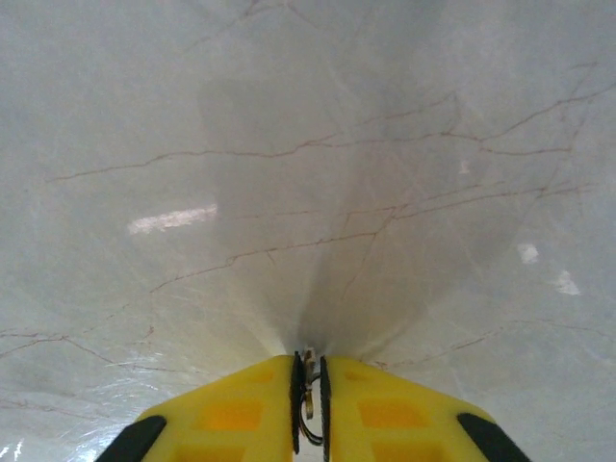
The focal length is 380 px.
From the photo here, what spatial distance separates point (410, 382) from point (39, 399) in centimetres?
10.6

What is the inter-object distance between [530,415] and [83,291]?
0.117 meters

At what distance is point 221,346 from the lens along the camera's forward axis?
9.1cm

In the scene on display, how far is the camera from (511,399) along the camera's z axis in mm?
98

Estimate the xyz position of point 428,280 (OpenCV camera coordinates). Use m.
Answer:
(0.025, 0.010, 0.076)

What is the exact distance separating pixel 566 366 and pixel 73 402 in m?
0.133

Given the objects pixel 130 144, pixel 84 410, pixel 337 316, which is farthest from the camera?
pixel 84 410

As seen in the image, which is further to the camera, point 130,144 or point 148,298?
point 148,298

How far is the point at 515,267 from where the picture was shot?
0.073m

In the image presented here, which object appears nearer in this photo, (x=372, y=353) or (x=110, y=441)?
(x=372, y=353)

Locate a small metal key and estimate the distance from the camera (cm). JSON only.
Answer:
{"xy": [310, 364], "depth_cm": 8.9}

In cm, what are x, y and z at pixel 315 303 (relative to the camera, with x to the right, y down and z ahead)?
(0.3, 1.5, 8.1)

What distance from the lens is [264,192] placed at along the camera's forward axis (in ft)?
0.218

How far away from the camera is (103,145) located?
6.3cm

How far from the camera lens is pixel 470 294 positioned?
0.077 metres

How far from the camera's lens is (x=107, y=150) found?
0.063 meters

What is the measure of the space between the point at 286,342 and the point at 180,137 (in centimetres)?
5.2

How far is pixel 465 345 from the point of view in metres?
0.086
